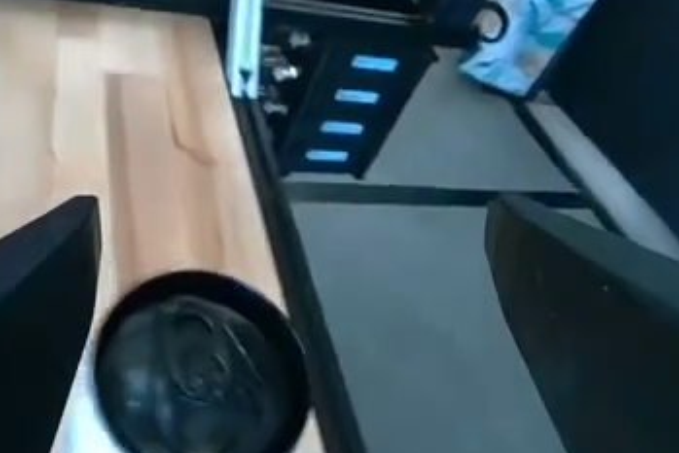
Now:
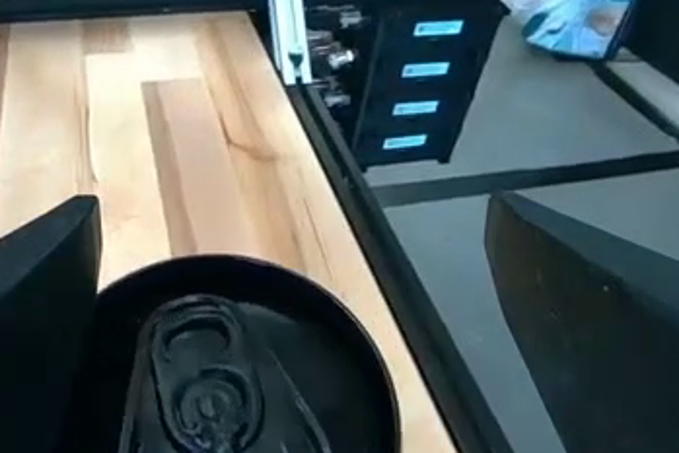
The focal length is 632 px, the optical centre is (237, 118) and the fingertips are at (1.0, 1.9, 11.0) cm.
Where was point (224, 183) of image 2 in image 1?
[166, 179]
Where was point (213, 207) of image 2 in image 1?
[154, 199]
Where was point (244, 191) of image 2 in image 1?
[182, 189]
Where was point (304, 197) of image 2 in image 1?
[232, 203]
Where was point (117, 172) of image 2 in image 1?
[74, 153]
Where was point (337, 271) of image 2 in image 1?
[250, 271]
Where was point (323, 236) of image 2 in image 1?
[243, 239]
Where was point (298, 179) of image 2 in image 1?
[230, 186]
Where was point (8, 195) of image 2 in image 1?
out of view
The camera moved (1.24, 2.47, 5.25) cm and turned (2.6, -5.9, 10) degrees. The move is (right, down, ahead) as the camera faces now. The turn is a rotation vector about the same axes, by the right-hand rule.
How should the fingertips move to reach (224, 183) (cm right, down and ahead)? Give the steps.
Same point in image 1: (166, 179)
Lens distortion: small
With the camera's turn undone = (166, 179) rotated by (-2.6, 5.9, -10) degrees = (245, 213)
Parallax in y = 213 − 183 = 30 px
Pixels from centre = 213 − 118 = 95 px
Depth = (focal length × move down − pixels from centre × move ahead) / parallax = (632 × 2.47 − 95 × 5.25) / 30 = (1561.04 − 498.75) / 30 = 1062.29 / 30 = 35.4 cm
Right of the camera = (x − centre x) × depth / focal length = (224 − 237) × 35.4 / 632 = -0.7 cm
Down from the camera = (y − centre y) × depth / focal length = (183 − 118) × 35.4 / 632 = 3.6 cm
Offset = (right, down, depth) − fingertips = (-0.7, 3.6, 35.4) − (1.0, 1.9, 11.0) = (-1.7, 1.7, 24.4) cm
Between the fingers? no
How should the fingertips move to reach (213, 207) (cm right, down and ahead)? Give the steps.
Same point in image 1: (154, 199)
Lens distortion: small
With the camera's turn undone = (154, 199) rotated by (-2.6, 5.9, -10) degrees = (237, 235)
Parallax in y = 235 − 207 = 28 px
Pixels from centre = 235 − 118 = 117 px
Depth = (focal length × move down − pixels from centre × move ahead) / parallax = (632 × 2.47 − 117 × 5.25) / 28 = (1561.04 − 614.25) / 28 = 946.79 / 28 = 33.8 cm
Right of the camera = (x − centre x) × depth / focal length = (213 − 237) × 33.8 / 632 = -1.3 cm
Down from the camera = (y − centre y) × depth / focal length = (207 − 118) × 33.8 / 632 = 4.8 cm
Offset = (right, down, depth) − fingertips = (-1.3, 4.8, 33.8) − (1.0, 1.9, 11.0) = (-2.3, 2.9, 22.8) cm
Between the fingers? no
